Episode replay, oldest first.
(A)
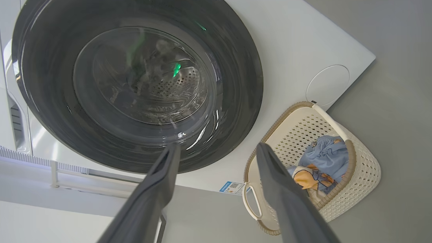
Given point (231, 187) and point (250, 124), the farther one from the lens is point (231, 187).
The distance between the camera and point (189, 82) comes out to 451 millimetres.
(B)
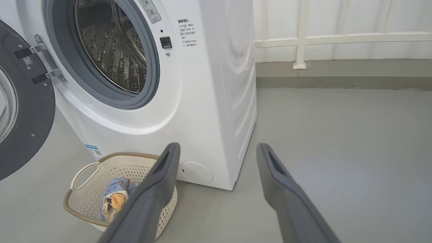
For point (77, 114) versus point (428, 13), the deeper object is point (428, 13).
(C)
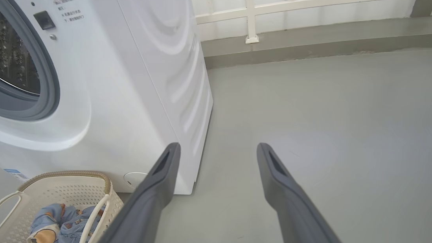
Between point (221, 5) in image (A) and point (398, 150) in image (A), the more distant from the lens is point (398, 150) in image (A).
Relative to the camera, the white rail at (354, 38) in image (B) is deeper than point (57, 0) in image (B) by 530 millimetres.
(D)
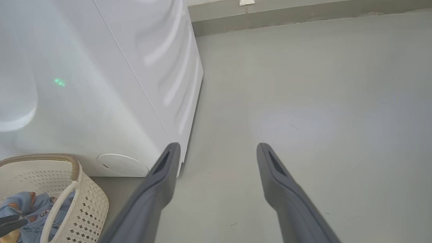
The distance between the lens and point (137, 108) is 287 millimetres.
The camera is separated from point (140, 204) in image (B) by 67 millimetres.
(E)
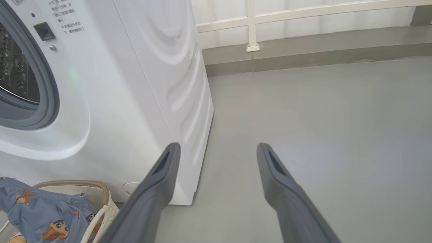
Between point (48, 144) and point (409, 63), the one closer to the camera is point (48, 144).
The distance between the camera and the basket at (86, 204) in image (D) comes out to 352 millimetres.
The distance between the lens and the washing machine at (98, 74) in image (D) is 222 millimetres.
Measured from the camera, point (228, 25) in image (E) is 949 millimetres away.
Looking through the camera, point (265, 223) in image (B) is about 500 millimetres away.
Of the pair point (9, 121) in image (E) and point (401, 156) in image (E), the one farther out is point (401, 156) in image (E).
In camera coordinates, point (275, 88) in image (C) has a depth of 800 millimetres.
